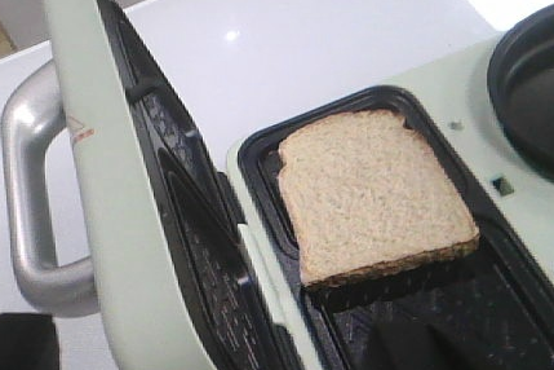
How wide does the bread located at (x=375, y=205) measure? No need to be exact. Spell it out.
one hundred millimetres
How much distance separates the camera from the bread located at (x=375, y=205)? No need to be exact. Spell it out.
four hundred two millimetres
